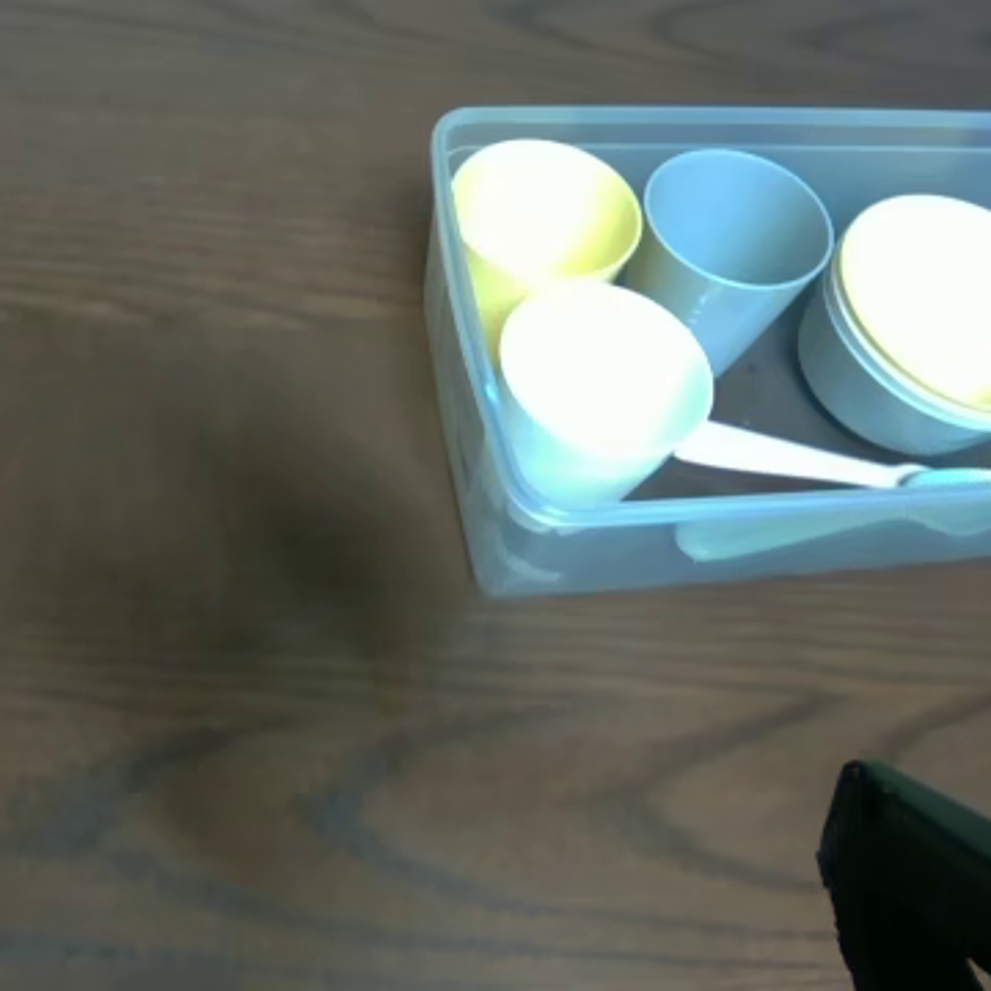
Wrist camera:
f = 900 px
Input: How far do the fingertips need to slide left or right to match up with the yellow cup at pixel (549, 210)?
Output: 7.0 cm right
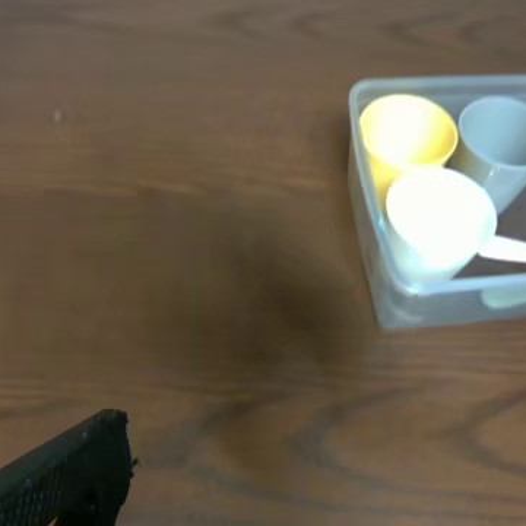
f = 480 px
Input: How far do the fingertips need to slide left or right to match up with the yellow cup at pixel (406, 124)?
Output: 6.4 cm right
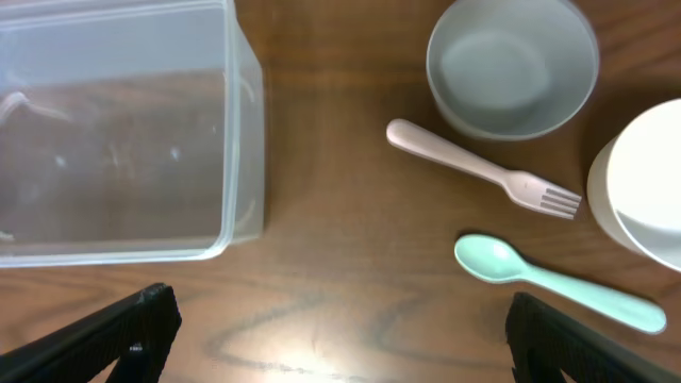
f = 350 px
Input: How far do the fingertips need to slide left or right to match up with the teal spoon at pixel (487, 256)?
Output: 11.7 cm right
